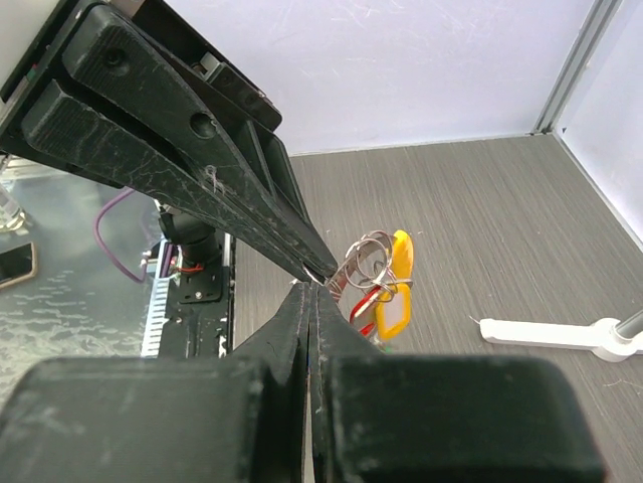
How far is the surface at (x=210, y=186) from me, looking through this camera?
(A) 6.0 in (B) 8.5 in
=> (A)
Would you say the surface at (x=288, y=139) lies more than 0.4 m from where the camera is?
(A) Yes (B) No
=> (A)
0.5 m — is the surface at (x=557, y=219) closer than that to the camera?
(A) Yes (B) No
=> (B)
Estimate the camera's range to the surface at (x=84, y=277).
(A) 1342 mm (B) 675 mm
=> (B)
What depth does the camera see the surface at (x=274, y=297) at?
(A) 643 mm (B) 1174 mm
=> (A)
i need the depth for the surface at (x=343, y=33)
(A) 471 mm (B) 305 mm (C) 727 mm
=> (C)
